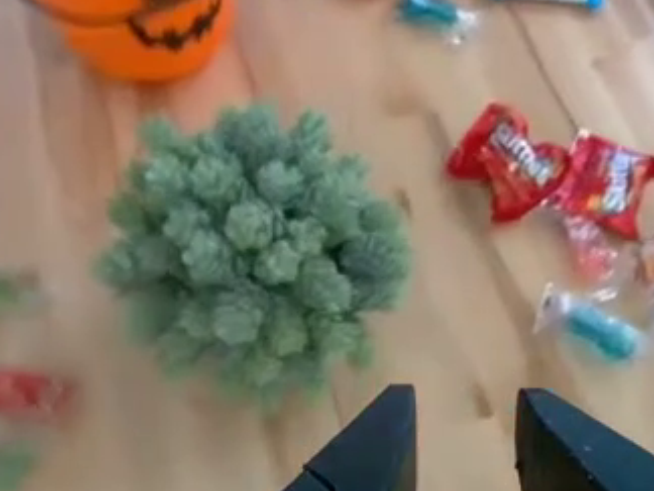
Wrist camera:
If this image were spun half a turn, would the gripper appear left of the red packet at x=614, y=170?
No

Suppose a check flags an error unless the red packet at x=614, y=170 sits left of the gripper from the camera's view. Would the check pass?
No

